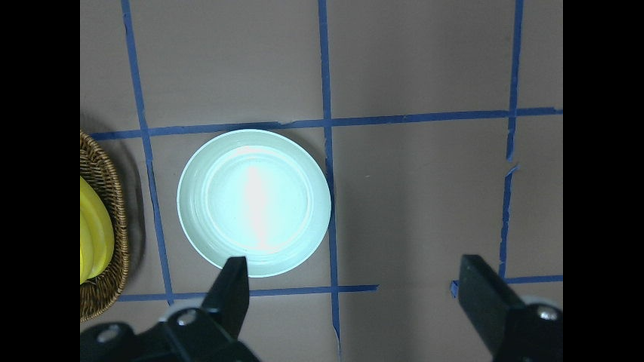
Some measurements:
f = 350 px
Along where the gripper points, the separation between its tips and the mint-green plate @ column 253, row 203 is thirty-one centimetres.
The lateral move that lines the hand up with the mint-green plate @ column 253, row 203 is twelve centimetres to the left.
